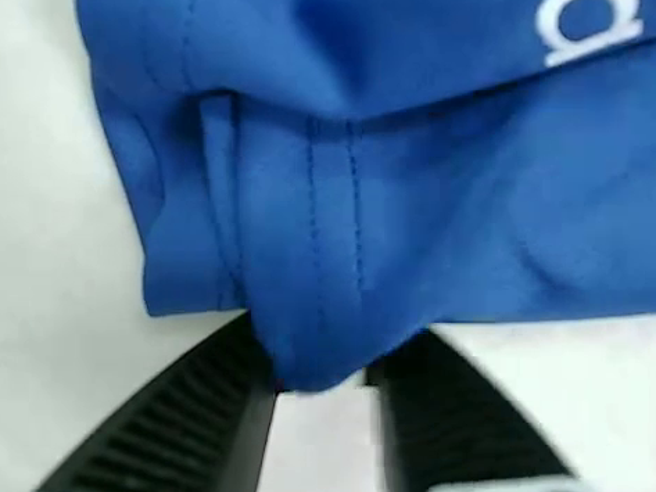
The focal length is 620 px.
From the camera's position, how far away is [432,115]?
0.116 m

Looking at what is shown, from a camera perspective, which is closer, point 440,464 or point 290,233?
point 440,464

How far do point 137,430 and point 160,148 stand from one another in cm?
5.4

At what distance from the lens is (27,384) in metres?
0.149

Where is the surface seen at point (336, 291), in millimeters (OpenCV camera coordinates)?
(2, 9, 117)

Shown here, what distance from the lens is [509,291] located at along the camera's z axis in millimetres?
119

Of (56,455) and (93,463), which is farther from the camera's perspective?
(56,455)

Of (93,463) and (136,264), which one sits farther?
(136,264)

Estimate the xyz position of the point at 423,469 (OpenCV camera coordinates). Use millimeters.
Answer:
(13, 30, 85)

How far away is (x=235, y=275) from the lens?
122 mm

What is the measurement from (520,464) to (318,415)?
68 millimetres

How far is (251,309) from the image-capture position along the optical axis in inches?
4.78

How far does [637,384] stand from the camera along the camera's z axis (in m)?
0.136

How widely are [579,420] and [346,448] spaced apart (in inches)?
2.07

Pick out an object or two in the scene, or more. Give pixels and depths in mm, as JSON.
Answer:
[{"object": "blue shirt", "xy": [451, 126], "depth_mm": 117}]

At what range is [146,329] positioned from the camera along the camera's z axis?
142mm

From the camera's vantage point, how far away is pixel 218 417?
96mm
